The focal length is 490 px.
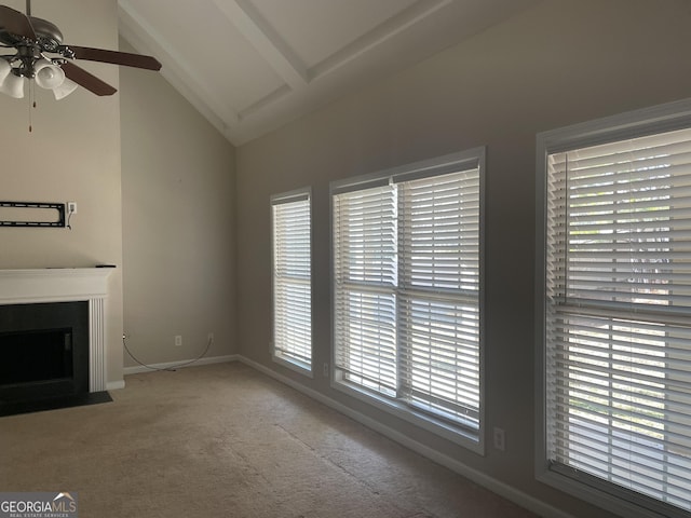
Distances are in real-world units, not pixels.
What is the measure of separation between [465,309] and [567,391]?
75 centimetres

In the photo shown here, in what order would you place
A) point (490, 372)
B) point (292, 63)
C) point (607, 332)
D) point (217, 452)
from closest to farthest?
point (607, 332), point (490, 372), point (217, 452), point (292, 63)

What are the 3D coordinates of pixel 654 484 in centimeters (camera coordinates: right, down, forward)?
(131, 95, 210)

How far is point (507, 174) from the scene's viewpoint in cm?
265

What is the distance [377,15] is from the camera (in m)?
3.20

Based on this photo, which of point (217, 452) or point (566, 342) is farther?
point (217, 452)

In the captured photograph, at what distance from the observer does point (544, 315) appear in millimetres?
2459

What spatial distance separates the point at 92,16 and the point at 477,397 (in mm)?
4720

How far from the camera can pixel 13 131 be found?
4309mm

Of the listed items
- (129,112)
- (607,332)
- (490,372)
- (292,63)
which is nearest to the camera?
(607,332)

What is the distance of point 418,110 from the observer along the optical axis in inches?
127

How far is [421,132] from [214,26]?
7.91ft

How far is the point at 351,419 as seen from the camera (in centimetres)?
394

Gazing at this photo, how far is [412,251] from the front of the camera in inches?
132

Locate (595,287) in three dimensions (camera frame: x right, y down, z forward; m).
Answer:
(1.16, 0.13, 2.30)

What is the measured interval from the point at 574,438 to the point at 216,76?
14.9 ft

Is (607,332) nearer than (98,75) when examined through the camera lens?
Yes

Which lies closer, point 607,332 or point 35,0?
point 607,332

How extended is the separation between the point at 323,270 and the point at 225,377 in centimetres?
190

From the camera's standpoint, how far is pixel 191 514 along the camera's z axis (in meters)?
2.55

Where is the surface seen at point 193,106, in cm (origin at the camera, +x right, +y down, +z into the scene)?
(-177, -178, 577)

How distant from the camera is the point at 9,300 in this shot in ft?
13.8

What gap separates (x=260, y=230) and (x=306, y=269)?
3.53ft
